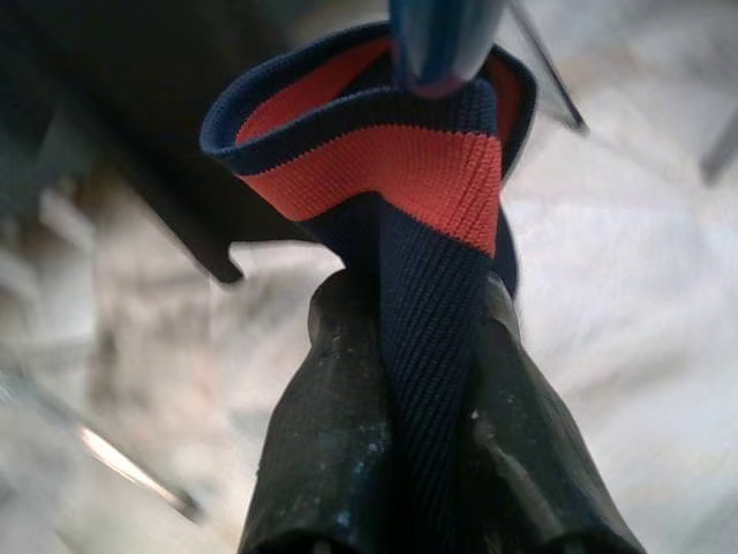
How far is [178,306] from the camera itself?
38.52 inches

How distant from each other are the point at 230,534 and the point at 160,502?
0.146m

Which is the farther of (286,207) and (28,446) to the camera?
(28,446)

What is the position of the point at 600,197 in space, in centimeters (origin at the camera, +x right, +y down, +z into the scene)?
(43.3, -14.8, 86.1)

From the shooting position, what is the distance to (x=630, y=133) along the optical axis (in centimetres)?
91.0

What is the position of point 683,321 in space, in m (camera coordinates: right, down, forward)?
(0.493, 0.070, 0.719)

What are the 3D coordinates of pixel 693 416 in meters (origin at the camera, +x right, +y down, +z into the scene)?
(0.455, 0.195, 0.642)

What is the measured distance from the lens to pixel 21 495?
2.847ft

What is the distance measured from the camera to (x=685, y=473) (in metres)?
0.610

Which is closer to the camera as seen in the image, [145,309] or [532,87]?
[532,87]

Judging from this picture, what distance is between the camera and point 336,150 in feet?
0.214

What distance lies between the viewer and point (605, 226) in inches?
32.67

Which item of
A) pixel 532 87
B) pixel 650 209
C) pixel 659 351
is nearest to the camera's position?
pixel 532 87

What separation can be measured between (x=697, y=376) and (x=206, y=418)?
0.798 meters

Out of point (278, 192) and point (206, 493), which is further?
point (206, 493)

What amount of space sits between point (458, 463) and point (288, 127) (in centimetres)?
4.9

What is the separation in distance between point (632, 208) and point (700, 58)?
40.6 cm

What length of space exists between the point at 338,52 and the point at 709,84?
113.1cm

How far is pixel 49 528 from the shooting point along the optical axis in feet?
2.701

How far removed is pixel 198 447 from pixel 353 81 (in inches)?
33.74

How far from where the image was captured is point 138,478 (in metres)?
0.732

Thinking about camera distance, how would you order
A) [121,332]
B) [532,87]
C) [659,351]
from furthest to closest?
[121,332] → [659,351] → [532,87]

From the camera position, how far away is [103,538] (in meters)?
0.788
